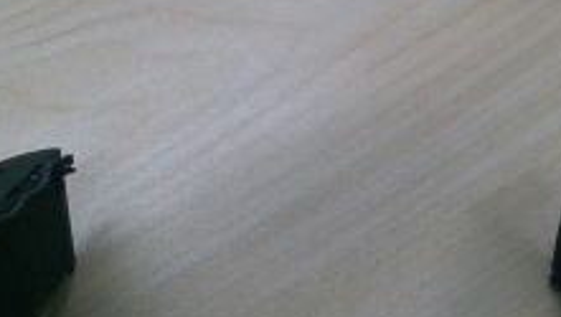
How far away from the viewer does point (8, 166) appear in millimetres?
82

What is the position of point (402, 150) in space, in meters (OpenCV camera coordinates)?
(0.024, -0.002, 0.112)

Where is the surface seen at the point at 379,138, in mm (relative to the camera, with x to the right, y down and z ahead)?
(20, -4, 113)

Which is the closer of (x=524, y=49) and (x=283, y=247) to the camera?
(x=283, y=247)

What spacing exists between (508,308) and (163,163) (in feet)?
0.228

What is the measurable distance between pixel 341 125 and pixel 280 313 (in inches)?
1.56

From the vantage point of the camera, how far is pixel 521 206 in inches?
4.21

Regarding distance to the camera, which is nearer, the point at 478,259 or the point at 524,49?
the point at 478,259

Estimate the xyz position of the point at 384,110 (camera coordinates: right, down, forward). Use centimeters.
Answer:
(2.2, -1.0, 11.5)

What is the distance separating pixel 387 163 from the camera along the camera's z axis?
0.110 metres

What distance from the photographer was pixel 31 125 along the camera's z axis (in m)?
0.113

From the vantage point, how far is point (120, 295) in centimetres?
9.8

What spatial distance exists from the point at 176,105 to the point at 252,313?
4.6 cm

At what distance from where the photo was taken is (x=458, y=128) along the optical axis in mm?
114

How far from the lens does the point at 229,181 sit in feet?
0.354

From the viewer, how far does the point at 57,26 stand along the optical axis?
124 mm

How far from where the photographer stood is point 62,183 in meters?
0.085

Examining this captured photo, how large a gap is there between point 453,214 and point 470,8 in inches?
2.01

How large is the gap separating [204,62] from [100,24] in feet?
0.087

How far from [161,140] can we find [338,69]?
0.041m
